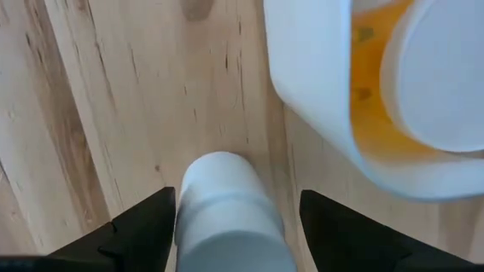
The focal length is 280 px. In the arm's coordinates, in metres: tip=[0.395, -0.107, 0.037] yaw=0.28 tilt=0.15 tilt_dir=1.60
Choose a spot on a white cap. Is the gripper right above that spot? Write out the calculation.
White cap: pixel (434, 72)
Where the gripper would land: (242, 204)
Gap right in the picture ≈ 0.041 m
Gap up in the picture ≈ 0.048 m
Picture right, in the arm's axes = (cos(yaw), sin(yaw)) = (cos(0.28), sin(0.28)) = (0.961, 0.276)
Picture up, in the arm's axes = (-sin(yaw), cos(yaw)) = (-0.276, 0.961)
Move = gap right · picture right + gap up · picture up = 0.041 · (0.961, 0.276) + 0.048 · (-0.276, 0.961) = (0.026, 0.057) m
Goal = tip + move = (0.395, -0.107) + (0.026, 0.057) = (0.421, -0.050) m
Distance to move = √(0.026² + 0.057²) = 0.063 m
Lined up (within 0.02 m)? 0.063 ≥ 0.02, so no
